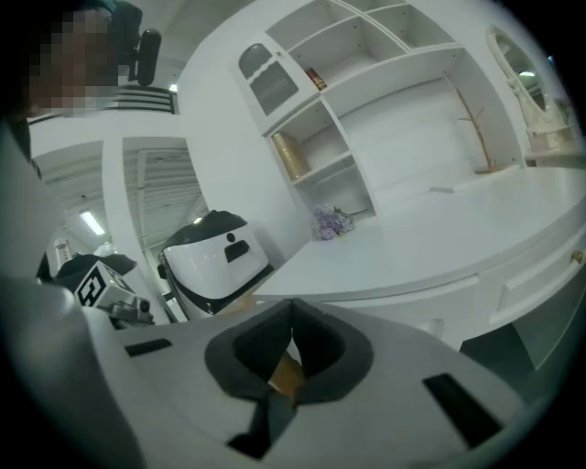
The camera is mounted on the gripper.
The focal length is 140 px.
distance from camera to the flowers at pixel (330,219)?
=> 0.472 meters
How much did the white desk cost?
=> I can't tell the desk's price from a photo.
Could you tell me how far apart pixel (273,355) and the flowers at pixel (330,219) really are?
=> 0.443 meters
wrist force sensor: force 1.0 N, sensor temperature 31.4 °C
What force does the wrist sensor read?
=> 1.0 N
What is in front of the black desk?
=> The desk isn't black; it's white.
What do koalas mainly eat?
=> Eucalyptus leaves
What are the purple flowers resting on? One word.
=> Desk
